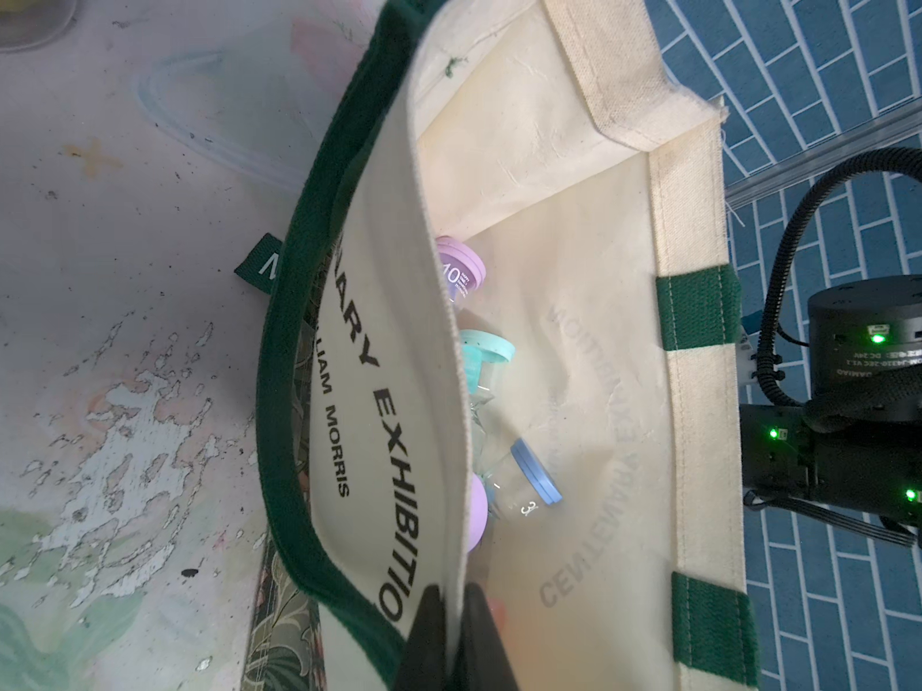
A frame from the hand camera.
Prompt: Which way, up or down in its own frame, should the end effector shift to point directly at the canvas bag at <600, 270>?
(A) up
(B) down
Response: A

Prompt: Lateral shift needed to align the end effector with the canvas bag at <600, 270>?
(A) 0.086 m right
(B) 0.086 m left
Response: A

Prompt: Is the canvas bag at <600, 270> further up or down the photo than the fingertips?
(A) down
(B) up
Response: B

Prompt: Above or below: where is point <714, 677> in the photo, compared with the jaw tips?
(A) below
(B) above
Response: A

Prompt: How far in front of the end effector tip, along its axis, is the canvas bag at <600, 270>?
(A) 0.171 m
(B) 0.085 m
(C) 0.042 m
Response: A

